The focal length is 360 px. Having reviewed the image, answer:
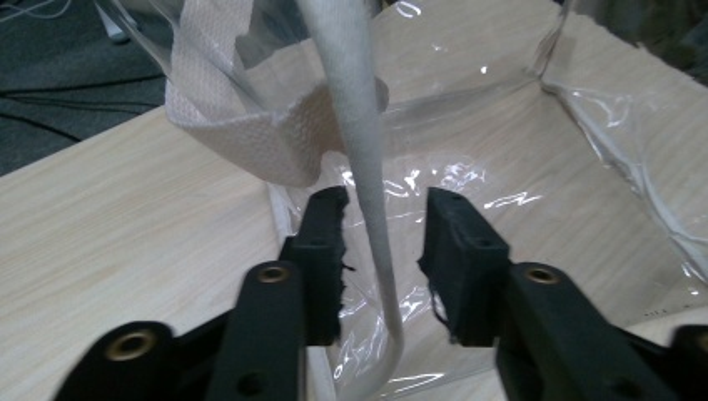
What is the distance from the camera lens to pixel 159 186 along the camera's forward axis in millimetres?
255

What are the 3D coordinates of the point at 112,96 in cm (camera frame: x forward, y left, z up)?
(119.4, 80.2, 34.8)

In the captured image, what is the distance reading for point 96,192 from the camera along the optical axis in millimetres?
253

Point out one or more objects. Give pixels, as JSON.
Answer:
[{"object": "white strap", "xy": [359, 151]}]

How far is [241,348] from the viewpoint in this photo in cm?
5.3

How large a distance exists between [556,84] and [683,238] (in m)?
0.150

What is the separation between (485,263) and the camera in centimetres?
7.6

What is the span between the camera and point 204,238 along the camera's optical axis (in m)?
0.235

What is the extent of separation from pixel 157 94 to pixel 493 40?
1.178 m

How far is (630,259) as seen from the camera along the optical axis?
22.7 centimetres

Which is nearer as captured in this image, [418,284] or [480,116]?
[418,284]

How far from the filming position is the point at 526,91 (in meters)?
0.305

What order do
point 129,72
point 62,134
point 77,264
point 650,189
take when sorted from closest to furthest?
1. point 77,264
2. point 650,189
3. point 62,134
4. point 129,72

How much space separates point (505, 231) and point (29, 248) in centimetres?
30.8

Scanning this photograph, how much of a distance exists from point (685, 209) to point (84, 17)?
1.865 metres

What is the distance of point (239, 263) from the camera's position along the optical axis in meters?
0.226

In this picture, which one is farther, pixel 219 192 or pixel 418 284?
pixel 219 192

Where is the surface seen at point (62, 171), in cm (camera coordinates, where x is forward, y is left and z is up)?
(26.2, 21.3, 2.2)
